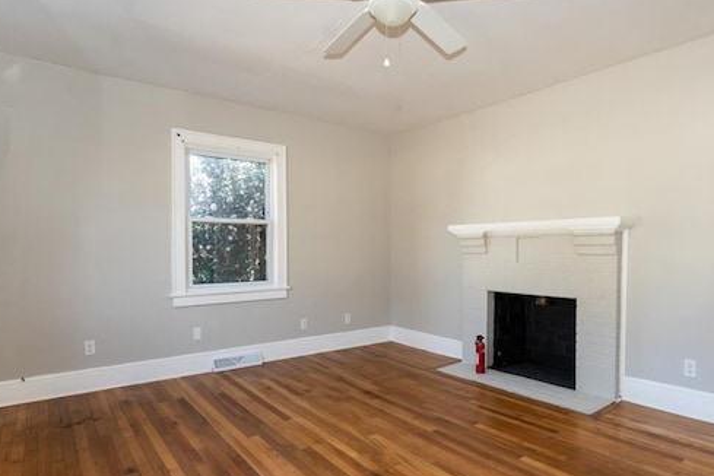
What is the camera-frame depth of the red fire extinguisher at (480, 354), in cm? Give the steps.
Edge pixels: (480, 334), (480, 374)
Real span parallel to the image plane ≈ 37.6 cm
Span in the image = 374 - 334 = 40 px
Focal length ≈ 430 px
Depth = focal length * real span / span in the image = 430 * 37.6 / 40 = 404.2 cm
